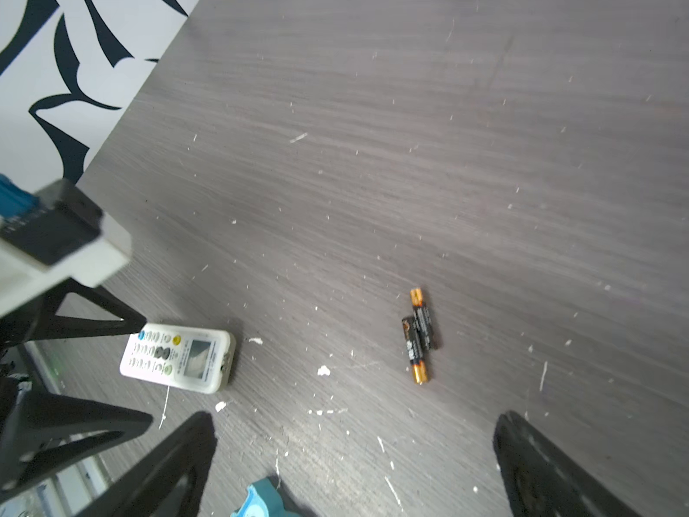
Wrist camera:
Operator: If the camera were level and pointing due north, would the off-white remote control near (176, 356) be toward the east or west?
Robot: west
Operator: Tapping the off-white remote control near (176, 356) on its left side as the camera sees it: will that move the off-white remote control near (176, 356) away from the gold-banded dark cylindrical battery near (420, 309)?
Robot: no
